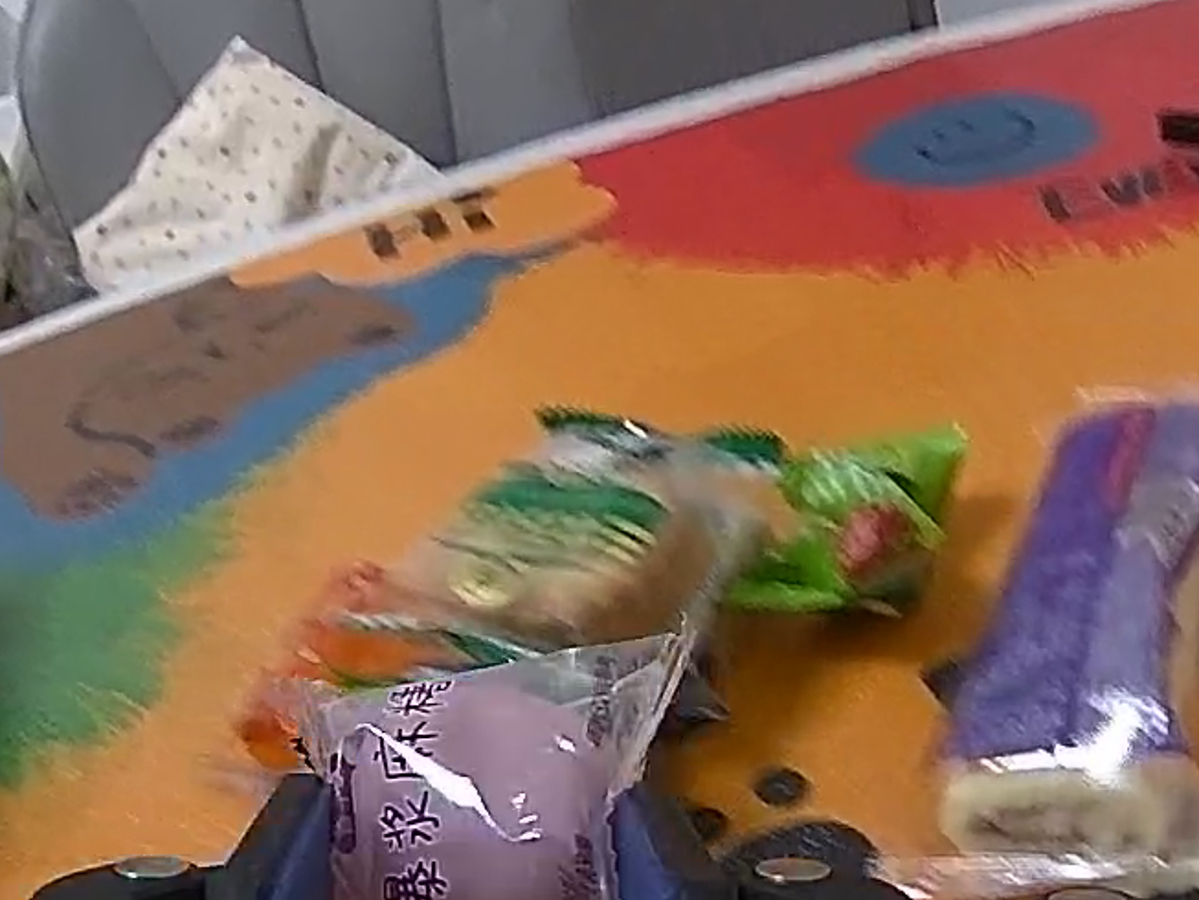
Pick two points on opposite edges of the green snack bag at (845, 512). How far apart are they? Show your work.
Real size ≈ 3.5 cm
Edges: (845, 449), (845, 608)
Apparent size = 608 − 449 = 159 px
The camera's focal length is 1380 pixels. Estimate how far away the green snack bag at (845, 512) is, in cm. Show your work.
Depth = focal length × real size / apparent size = 1380 × 3.5 / 159 = 30.4 cm
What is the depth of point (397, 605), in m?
0.272
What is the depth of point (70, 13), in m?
1.080
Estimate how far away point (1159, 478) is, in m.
0.255
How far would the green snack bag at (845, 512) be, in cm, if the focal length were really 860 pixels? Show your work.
Depth = focal length × real size / apparent size = 860 × 3.5 / 159 = 18.9 cm
